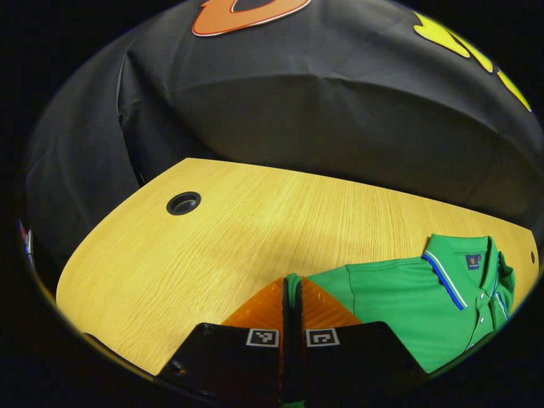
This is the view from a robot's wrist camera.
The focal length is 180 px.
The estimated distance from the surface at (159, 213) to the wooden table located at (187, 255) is 0.097 metres.
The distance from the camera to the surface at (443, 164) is 0.183 metres.
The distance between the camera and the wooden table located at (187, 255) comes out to 0.160 metres.
